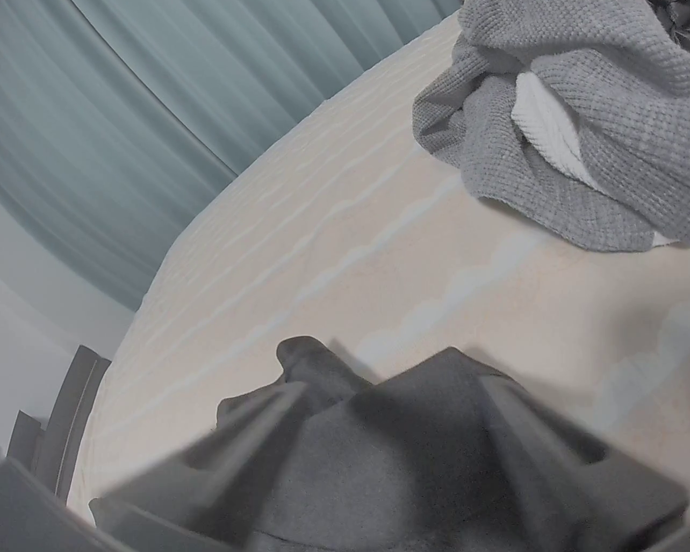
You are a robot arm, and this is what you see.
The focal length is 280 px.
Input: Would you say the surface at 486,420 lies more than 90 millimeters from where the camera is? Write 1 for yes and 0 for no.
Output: 0
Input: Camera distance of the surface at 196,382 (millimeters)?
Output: 258 millimeters
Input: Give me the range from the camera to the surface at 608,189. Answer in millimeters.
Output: 75 millimeters
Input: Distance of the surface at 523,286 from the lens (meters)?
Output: 0.11 meters
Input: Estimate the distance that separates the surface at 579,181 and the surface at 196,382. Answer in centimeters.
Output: 33 centimeters
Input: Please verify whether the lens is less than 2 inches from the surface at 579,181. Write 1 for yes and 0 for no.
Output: 0
